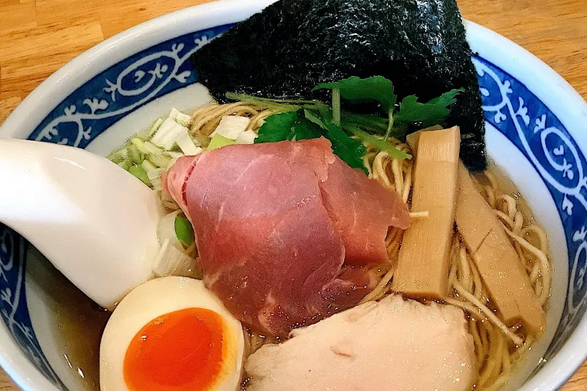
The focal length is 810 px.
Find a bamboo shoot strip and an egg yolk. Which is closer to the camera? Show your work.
Bamboo shoot strip: pixel (437, 221), depth ≈ 27.7 cm
Egg yolk: pixel (175, 357), depth ≈ 25.1 cm
Depths: 25.1 < 27.7
Closer to the camera: egg yolk
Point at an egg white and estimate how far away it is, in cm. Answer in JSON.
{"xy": [130, 326], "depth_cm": 26.0}
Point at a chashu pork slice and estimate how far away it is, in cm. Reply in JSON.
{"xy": [284, 228], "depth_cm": 26.7}
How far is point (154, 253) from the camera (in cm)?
27.7
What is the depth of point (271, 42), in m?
0.304
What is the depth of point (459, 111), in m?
0.295
